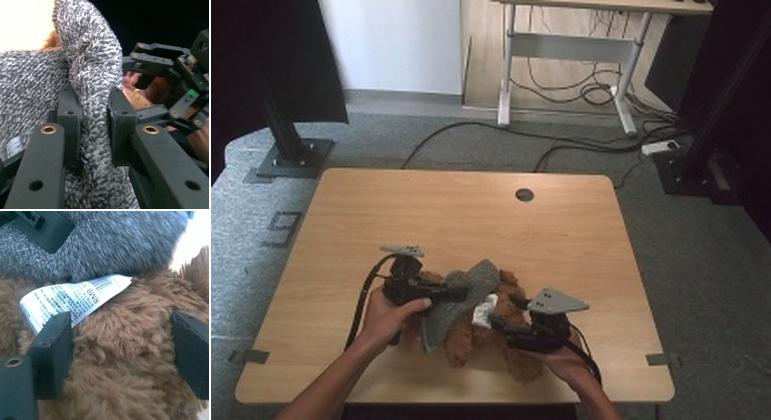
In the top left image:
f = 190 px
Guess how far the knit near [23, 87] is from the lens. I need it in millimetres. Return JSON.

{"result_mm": 123}

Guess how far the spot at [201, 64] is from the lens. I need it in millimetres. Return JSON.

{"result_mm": 204}

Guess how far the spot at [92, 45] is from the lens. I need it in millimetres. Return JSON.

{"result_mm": 103}

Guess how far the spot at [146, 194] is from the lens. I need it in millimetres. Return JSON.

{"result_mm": 67}

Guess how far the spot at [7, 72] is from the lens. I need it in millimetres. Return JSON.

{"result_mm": 124}

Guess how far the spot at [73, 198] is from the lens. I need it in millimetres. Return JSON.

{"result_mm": 89}

